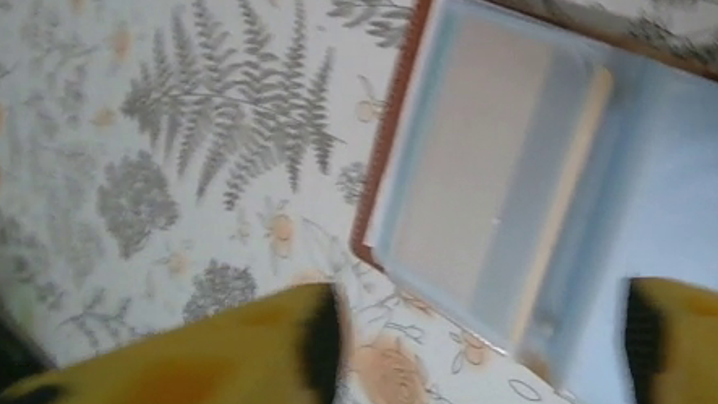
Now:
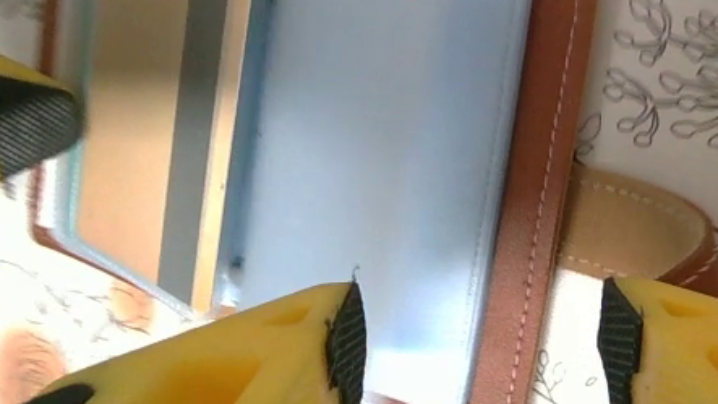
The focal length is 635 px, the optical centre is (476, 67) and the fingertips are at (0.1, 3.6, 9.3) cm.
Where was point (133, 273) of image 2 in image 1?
[446, 296]
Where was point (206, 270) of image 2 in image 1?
[521, 313]
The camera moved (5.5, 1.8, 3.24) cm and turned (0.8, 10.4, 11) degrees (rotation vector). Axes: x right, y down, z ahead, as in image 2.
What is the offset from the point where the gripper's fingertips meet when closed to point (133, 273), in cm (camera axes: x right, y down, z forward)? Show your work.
In image 1: (446, 296)
Lens distortion: small
Corrected for the turn = (446, 296) rotated by (-0.8, -10.4, -11) degrees = (375, 323)
Parallax in x = 375 - 133 = 242 px
Pixels from centre = 375 - 476 = -101 px
Depth = (focal length * move right - pixels from centre * move ahead) / parallax = (635 * 5.5 - (-101) * 3.24) / 242 = (3492.5 - (-327.24)) / 242 = 3819.74 / 242 = 15.8 cm
Right of the camera = (x - centre x) * depth / focal length = (133 - 476) * 15.8 / 635 = -8.5 cm
Down from the camera = (y - centre y) * depth / focal length = (273 - 67) * 15.8 / 635 = 5.1 cm
From the fingertips = (right, down, depth) - fingertips = (-8.5, 5.1, 15.8) - (0.1, 3.6, 9.3) = (-8.6, 1.5, 6.5) cm
Is that point where the fingertips would close? no
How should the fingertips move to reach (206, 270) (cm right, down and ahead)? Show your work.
In image 1: (521, 313)
Lens distortion: small
Corrected for the turn = (521, 313) rotated by (-0.8, -10.4, -11) degrees = (453, 320)
Parallax in x = 453 - 206 = 247 px
Pixels from centre = 453 - 476 = -23 px
Depth = (focal length * move right - pixels from centre * move ahead) / parallax = (635 * 5.5 - (-23) * 3.24) / 247 = (3492.5 - (-74.52)) / 247 = 3567.02 / 247 = 14.4 cm
Right of the camera = (x - centre x) * depth / focal length = (206 - 476) * 14.4 / 635 = -6.1 cm
Down from the camera = (y - centre y) * depth / focal length = (270 - 67) * 14.4 / 635 = 4.6 cm
From the fingertips = (right, down, depth) - fingertips = (-6.1, 4.6, 14.4) - (0.1, 3.6, 9.3) = (-6.2, 1.0, 5.1) cm
Is that point where the fingertips would close? no
